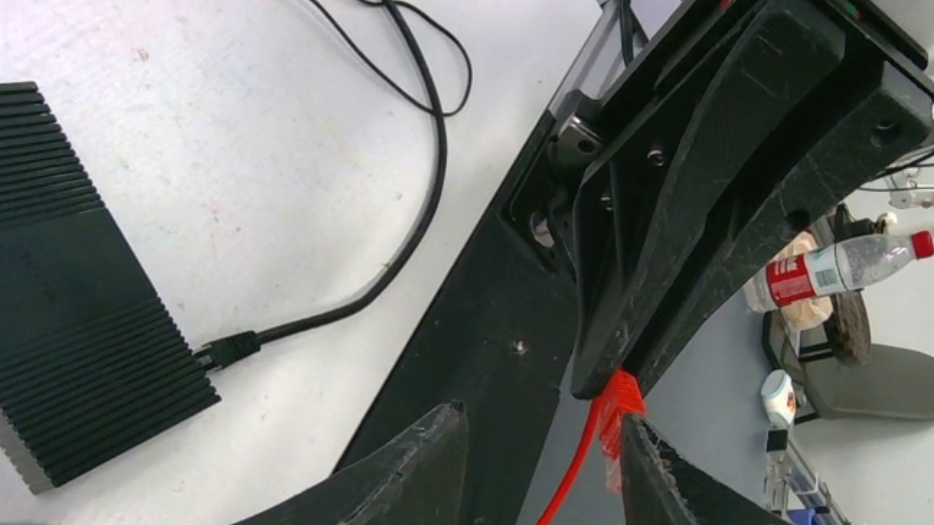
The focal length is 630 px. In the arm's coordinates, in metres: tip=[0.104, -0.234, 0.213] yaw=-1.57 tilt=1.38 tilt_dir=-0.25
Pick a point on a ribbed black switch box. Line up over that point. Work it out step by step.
Ribbed black switch box: at (78, 374)
Spot straight below the gripper: (179, 489)
Gap right in the image ≈ -0.053 m
Gap up in the image ≈ 0.033 m
Image right, in the arm's axes = (cos(yaw), sin(yaw)) = (cos(-1.57), sin(-1.57)) = (0.001, -1.000)
Image up, in the arm's axes = (-sin(yaw), cos(yaw)) = (1.000, 0.001)
Move = gap right * image right + gap up * image up = -0.053 * (0.001, -1.000) + 0.033 * (1.000, 0.001) = (0.033, 0.053) m
New position = tip + move = (0.104, -0.234) + (0.033, 0.053) = (0.137, -0.181) m
Length of the move = sqrt(0.033^2 + 0.053^2) = 0.062 m
Lined up already (within 0.02 m)? 0.062 >= 0.02, so no
